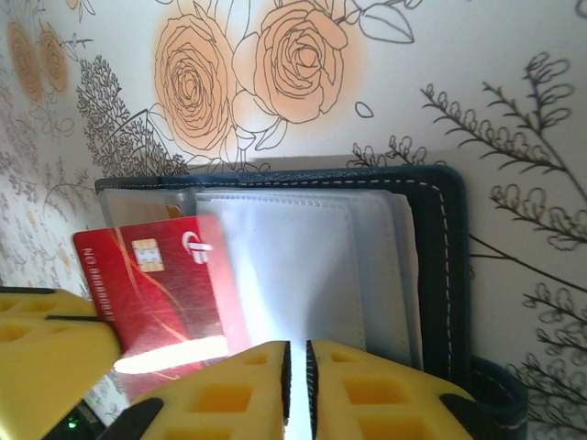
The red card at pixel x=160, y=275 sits 5.3 centimetres from the gripper's fingertips.
